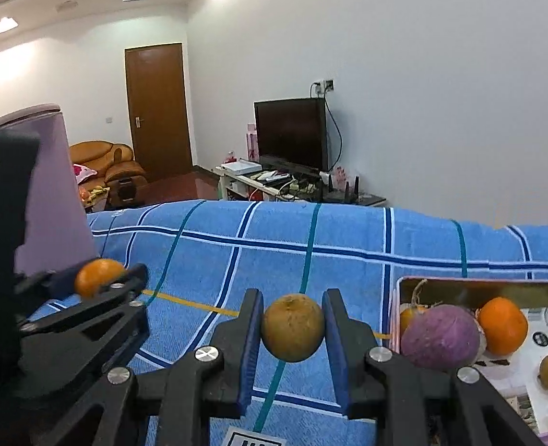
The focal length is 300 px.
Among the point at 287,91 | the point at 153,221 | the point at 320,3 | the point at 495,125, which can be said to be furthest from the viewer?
the point at 287,91

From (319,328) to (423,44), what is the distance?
145.6 centimetres

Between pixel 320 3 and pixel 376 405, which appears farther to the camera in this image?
pixel 320 3

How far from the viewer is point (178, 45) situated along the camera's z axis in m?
3.784

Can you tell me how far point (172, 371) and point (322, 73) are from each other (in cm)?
193.8

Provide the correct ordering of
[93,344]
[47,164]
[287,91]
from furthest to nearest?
[287,91] → [47,164] → [93,344]

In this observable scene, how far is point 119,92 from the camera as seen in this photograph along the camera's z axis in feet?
11.731

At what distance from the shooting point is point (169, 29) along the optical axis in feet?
11.855

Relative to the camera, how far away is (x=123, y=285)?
152mm

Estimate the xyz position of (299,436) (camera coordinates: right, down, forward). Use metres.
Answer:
(0.014, 0.131, 0.146)

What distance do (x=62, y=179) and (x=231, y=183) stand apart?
7.169ft

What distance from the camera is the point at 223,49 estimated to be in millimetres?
2794

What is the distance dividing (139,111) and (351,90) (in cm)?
345.8

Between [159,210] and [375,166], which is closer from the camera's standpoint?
[159,210]

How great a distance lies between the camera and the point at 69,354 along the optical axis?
0.084 meters

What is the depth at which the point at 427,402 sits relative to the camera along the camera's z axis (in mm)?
62

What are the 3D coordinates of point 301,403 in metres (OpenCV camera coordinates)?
(0.017, 0.121, 0.170)

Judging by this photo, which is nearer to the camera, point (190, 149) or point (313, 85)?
point (313, 85)

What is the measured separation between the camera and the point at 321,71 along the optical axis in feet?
5.569

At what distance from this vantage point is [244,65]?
8.184ft

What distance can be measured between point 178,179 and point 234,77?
6.441ft

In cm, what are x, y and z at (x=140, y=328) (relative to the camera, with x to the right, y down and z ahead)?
(-6.3, 4.9, 12.3)

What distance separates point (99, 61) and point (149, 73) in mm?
835
